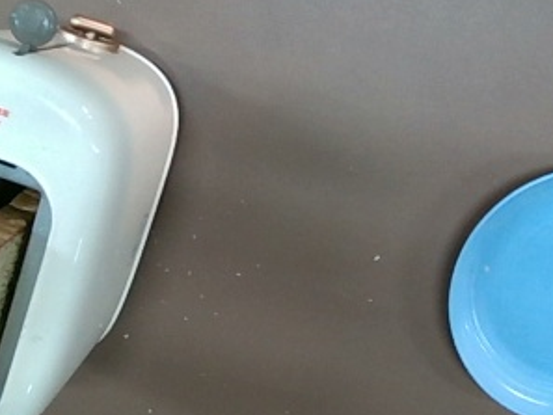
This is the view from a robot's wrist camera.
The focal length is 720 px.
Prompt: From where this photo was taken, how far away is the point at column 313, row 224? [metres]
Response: I'd say 0.530 m.

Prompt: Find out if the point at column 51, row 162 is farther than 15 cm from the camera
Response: Yes

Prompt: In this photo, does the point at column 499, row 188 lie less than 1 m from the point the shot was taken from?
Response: Yes

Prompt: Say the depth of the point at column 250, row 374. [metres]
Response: The point at column 250, row 374 sits about 0.565 m away.

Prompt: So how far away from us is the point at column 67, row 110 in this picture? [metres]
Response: Roughly 0.358 m from the viewpoint.

